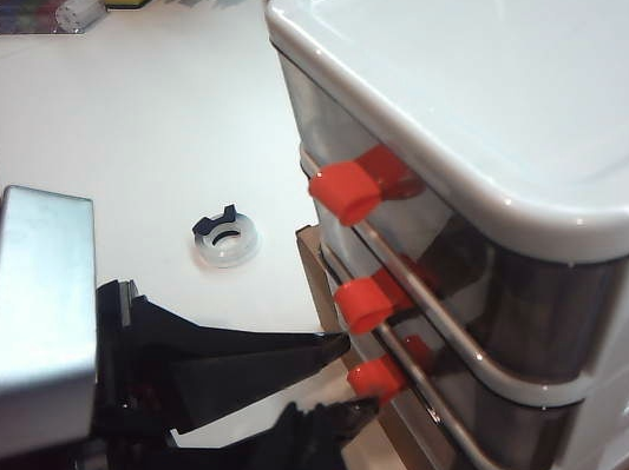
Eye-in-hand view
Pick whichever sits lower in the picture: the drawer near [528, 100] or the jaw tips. the jaw tips
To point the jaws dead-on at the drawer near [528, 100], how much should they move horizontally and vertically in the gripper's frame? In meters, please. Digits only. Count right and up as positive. (0.041, 0.046)
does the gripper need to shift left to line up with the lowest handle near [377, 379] no
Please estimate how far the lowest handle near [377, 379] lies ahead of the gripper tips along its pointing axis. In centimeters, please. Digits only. 7.5
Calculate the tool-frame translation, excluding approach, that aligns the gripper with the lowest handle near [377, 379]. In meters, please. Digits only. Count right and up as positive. (0.015, -0.073)
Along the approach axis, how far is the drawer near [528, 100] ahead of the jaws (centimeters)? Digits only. 4.0
